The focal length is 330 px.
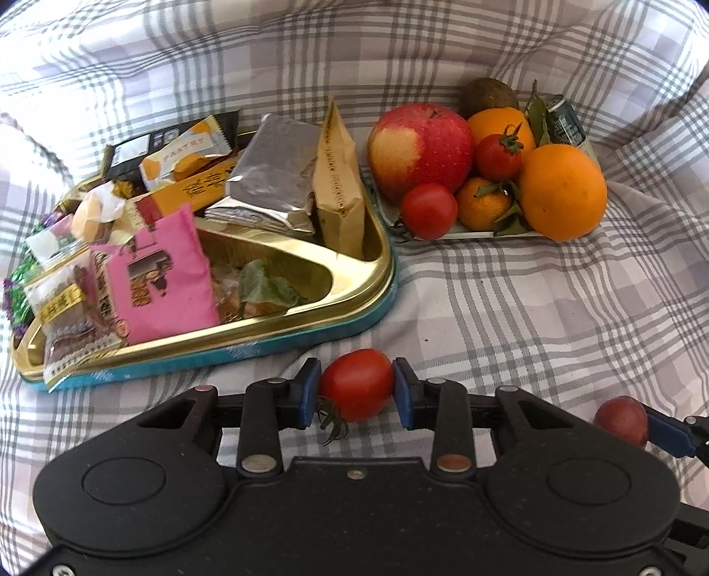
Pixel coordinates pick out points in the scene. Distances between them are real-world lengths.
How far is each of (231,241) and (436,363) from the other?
0.135 m

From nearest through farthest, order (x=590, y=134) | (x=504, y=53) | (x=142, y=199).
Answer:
(x=142, y=199) < (x=504, y=53) < (x=590, y=134)

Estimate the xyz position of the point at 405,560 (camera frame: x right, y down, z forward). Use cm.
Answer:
(0.7, 4.1, 3.7)

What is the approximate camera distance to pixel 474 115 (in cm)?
22.8

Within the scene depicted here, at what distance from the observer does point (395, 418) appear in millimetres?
161

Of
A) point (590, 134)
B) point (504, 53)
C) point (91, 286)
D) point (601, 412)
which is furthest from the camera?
point (590, 134)

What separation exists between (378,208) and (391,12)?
18.4cm

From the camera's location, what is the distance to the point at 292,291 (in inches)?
6.94

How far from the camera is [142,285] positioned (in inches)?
6.36

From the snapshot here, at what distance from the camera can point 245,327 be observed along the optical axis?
0.524ft

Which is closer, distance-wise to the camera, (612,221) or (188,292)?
(188,292)

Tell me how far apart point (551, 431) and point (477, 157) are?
0.615 feet

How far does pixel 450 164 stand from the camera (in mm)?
194

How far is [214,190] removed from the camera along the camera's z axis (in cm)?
20.0

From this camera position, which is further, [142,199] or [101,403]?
[142,199]

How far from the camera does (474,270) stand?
8.28 inches

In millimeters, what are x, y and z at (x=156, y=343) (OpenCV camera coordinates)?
(-109, 29, 153)

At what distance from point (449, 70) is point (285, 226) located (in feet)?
0.729

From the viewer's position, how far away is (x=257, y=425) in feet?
0.242

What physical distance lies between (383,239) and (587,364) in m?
0.154

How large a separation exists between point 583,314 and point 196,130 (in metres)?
0.337

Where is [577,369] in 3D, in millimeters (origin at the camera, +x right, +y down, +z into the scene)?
(137, 50, 169)
